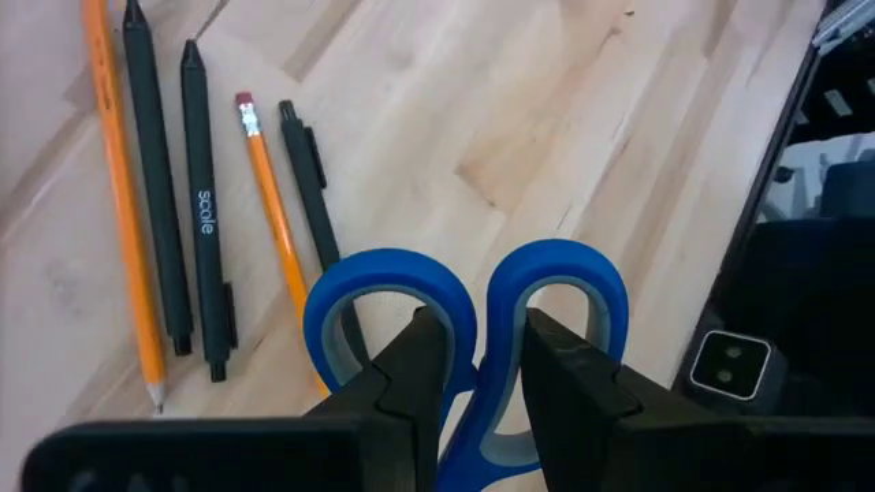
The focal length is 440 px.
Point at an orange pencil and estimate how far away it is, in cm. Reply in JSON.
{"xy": [99, 40], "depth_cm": 17.2}
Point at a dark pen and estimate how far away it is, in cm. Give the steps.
Location: (213, 291)
Edge pixels: (189, 40), (224, 378)
Size in the image = √((224 - 189)² + (378 - 40)²) = 340 px
Real size ≈ 14.5 cm
Distance = focal length · real size / size in the image = 440 · 14.5 / 340 = 18.8 cm
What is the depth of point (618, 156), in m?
0.298
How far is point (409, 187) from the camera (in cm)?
23.4
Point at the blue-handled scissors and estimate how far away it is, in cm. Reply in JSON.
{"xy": [487, 457], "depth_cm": 11.5}
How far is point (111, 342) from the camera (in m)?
0.178
